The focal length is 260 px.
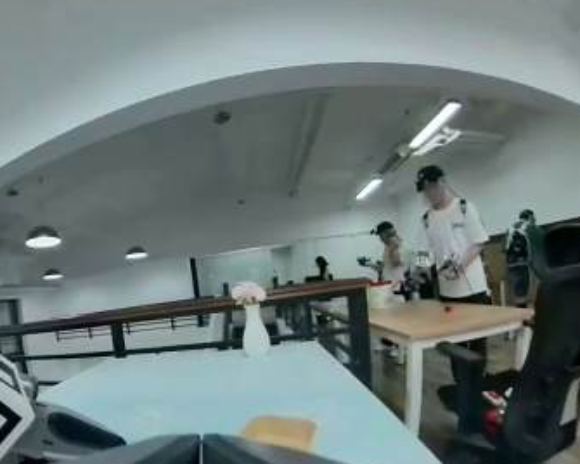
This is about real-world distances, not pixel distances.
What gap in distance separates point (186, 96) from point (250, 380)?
4.811 ft

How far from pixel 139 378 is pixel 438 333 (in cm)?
123.7

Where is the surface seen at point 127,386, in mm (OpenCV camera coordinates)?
(-471, 456, 582)

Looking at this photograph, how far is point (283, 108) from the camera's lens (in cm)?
376.2

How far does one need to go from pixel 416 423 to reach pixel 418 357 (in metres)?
0.30

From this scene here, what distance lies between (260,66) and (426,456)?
1.66 meters

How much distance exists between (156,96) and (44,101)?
917mm

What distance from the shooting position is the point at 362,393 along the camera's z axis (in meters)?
0.53

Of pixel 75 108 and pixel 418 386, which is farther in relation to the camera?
pixel 75 108

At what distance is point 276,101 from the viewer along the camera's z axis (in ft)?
11.79

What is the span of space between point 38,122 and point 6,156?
1.156ft

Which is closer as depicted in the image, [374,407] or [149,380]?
[374,407]

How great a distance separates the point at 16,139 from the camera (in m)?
1.20

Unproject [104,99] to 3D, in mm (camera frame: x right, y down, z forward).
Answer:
(-1007, -867, 1297)

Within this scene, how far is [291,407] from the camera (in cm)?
47.7

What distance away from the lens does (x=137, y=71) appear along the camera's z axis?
135.9 centimetres

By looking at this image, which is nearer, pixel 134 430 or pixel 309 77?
pixel 134 430

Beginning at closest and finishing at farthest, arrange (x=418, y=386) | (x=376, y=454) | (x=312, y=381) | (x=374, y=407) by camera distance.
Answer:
(x=376, y=454) < (x=374, y=407) < (x=312, y=381) < (x=418, y=386)

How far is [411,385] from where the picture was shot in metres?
1.04

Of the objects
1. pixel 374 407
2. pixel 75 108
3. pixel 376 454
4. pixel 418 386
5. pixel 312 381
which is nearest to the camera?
pixel 376 454

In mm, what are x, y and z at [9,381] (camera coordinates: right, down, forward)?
(-198, 99, 95)

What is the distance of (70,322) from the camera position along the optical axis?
104.0cm

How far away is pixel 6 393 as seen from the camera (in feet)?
0.26
